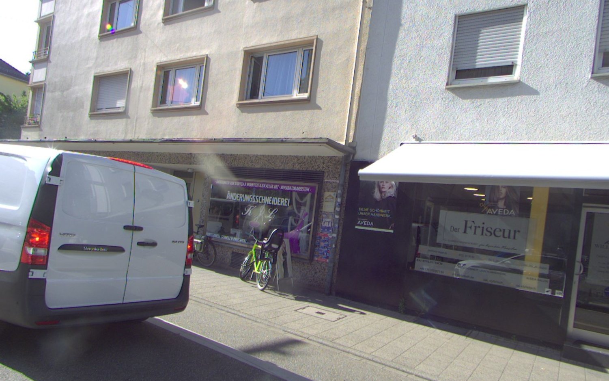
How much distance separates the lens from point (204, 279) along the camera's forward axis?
8732 millimetres

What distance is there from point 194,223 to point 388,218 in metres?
4.41

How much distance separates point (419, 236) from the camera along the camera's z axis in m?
10.4

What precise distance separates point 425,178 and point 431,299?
265 centimetres

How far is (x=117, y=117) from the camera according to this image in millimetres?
13819

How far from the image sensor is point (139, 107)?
43.2ft

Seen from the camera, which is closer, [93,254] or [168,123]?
[93,254]

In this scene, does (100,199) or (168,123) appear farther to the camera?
(168,123)

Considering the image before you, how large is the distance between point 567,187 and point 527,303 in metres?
2.47

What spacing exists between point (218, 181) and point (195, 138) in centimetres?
164

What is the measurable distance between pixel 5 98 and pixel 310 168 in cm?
4308

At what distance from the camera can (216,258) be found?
10.1 m

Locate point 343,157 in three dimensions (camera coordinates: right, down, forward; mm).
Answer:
(840, -663, 8574)

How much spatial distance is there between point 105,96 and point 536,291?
14.6 m

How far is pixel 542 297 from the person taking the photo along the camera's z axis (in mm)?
6282

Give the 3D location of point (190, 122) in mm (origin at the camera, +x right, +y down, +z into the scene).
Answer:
(-3285, -1879, 11692)

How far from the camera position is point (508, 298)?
656cm

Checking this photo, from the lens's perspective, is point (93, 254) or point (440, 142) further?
point (440, 142)

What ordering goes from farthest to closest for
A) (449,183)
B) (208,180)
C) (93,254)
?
(208,180)
(449,183)
(93,254)

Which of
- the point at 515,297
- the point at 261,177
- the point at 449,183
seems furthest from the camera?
the point at 261,177

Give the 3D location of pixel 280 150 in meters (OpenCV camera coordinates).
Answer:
(-0.52, -0.86, 9.04)

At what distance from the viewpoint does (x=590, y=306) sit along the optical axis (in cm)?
834

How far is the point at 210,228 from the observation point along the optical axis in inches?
425
